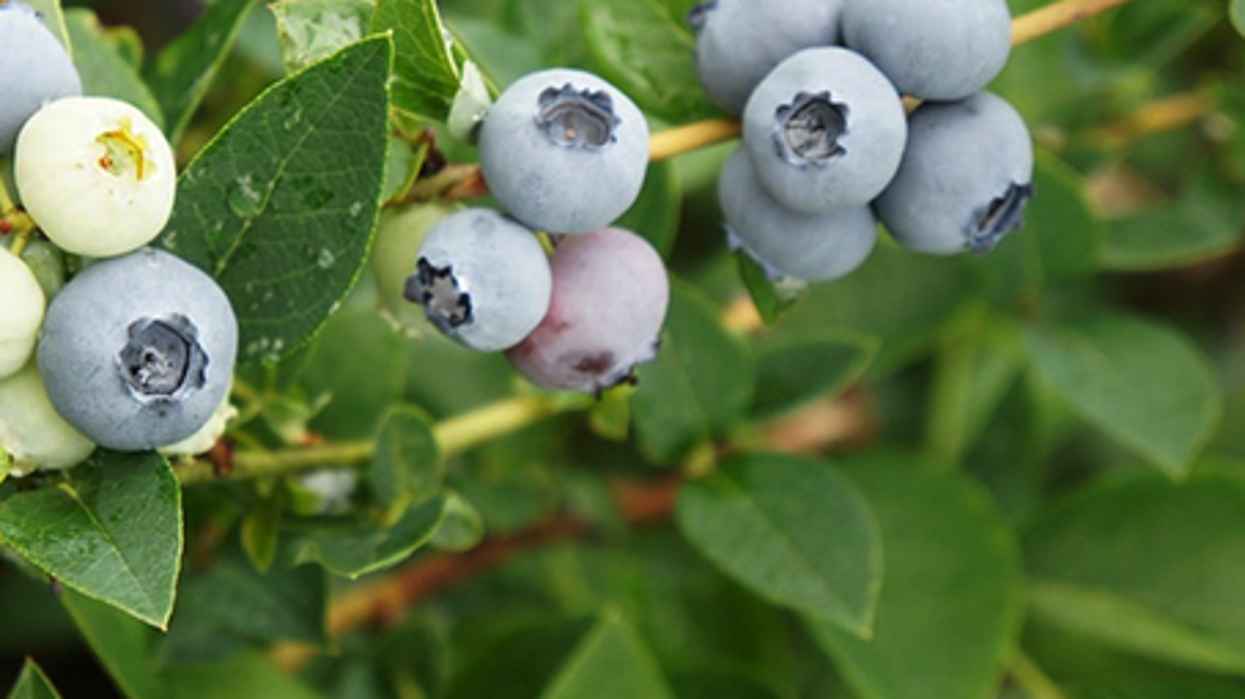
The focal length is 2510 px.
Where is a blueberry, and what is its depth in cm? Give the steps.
Location: (138, 349)
Edges: (64, 418), (212, 280)
Size in pixels = √((212 - 64)² + (418 - 280)²) = 202 px
True size ≈ 1.6 cm
Distance from the camera = focal length × true size / size in pixels = 2510 × 1.6 / 202 = 19.9 cm
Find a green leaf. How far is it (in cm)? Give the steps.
Location: (289, 198)
Edges: (239, 352), (366, 39)
Size in pixels = √((366 - 239)² + (352 - 39)²) = 338 px
True size ≈ 2.8 cm
Distance from the camera = focal length × true size / size in pixels = 2510 × 2.8 / 338 = 20.8 cm
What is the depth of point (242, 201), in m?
0.21
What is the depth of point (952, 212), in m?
0.21
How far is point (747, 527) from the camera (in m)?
0.26
